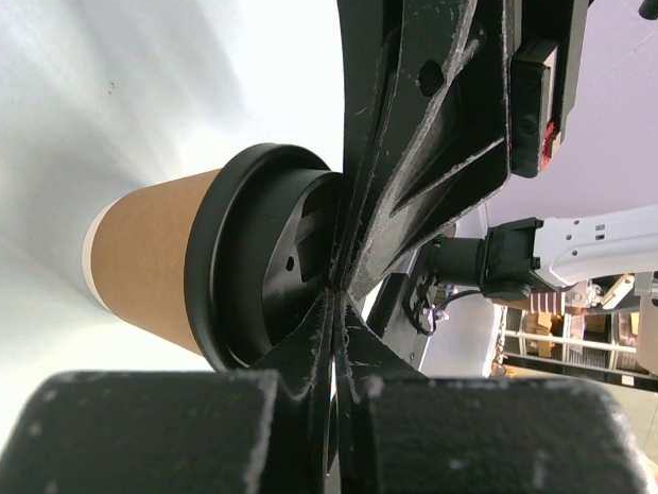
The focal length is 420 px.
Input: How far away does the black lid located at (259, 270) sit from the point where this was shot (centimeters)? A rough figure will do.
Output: 12 centimeters.
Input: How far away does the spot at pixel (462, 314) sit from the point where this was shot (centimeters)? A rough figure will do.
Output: 71 centimeters.
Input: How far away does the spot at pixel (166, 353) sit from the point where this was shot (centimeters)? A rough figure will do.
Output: 21 centimeters.
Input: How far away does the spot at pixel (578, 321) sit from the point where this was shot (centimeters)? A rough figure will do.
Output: 396 centimeters.
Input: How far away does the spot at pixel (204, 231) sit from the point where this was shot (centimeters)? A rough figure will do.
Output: 12 centimeters.
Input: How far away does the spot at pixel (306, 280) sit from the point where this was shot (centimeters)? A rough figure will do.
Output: 14 centimeters.
